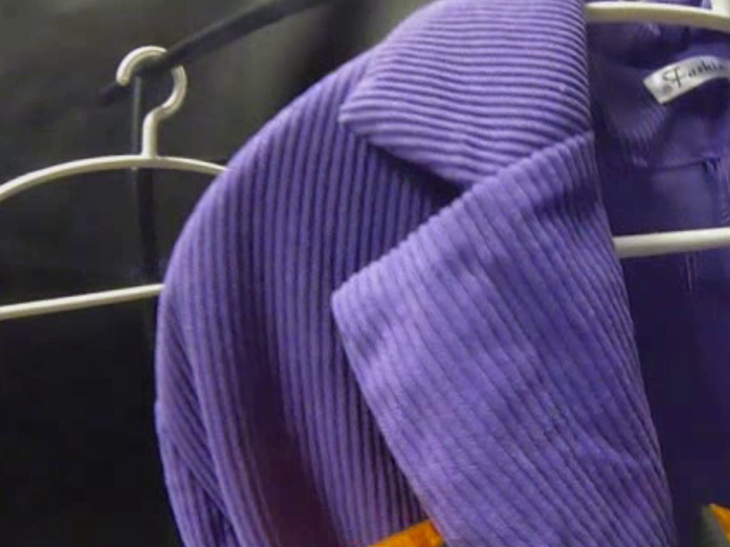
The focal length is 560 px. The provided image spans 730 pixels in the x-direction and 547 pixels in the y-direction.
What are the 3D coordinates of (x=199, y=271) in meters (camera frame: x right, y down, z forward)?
(-0.040, 0.000, 0.129)

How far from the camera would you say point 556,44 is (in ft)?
0.383

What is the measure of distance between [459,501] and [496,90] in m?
0.099

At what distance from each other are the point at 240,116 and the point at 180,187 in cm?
11.7

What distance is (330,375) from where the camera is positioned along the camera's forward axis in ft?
0.419

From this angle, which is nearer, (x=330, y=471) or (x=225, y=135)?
(x=330, y=471)

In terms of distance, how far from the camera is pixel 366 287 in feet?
0.384

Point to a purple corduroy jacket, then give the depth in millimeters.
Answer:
(515,325), 101 millimeters

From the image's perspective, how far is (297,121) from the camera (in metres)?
0.129

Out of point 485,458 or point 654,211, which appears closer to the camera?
point 485,458

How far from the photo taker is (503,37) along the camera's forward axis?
0.402ft

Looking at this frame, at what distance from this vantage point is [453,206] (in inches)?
4.29

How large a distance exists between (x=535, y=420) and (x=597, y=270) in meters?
0.037

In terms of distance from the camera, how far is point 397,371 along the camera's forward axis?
0.107 m

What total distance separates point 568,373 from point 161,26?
1.955 feet

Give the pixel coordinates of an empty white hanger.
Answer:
[31, 237]

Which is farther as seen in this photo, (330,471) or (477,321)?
(330,471)

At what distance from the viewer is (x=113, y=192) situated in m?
0.495

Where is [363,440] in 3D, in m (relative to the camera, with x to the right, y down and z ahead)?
(-0.003, 0.044, 0.127)
